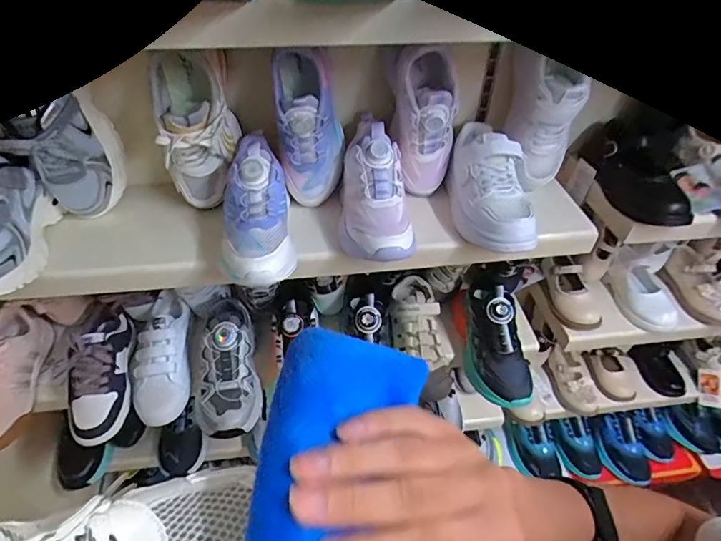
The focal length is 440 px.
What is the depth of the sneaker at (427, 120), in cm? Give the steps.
Edge pixels: (428, 45), (419, 196)
Actual size across the view ≈ 20.6 cm
Size in the image = √((428 − 419)² + (196 − 45)²) = 151 px
Depth = focal length × actual size ÷ size in the image = 440 × 20.6 ÷ 151 = 60.0 cm
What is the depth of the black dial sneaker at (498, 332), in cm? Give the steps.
Edge pixels: (480, 274), (509, 409)
Actual size across the view ≈ 24.2 cm
Size in the image = √((509 − 480)² + (409 − 274)²) = 138 px
Depth = focal length × actual size ÷ size in the image = 440 × 24.2 ÷ 138 = 77.2 cm
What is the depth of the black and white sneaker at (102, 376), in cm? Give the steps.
Edge pixels: (105, 305), (95, 446)
Actual size across the view ≈ 23.2 cm
Size in the image = √((105 − 95)² + (446 − 305)²) = 141 px
Depth = focal length × actual size ÷ size in the image = 440 × 23.2 ÷ 141 = 72.4 cm
